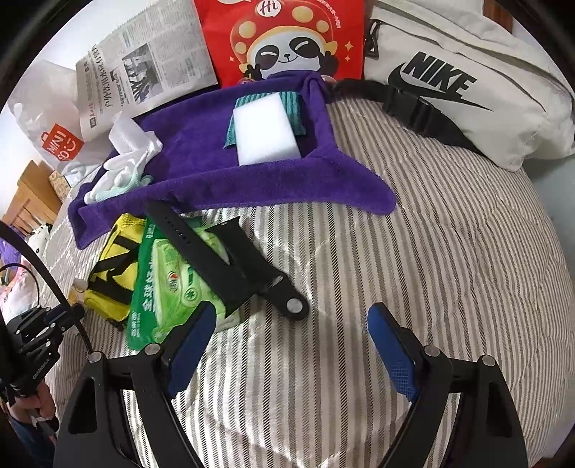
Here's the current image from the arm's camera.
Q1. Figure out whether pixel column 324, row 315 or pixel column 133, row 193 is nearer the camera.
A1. pixel column 324, row 315

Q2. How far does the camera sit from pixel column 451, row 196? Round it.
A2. 0.17 metres

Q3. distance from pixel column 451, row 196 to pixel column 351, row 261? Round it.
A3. 0.13 metres

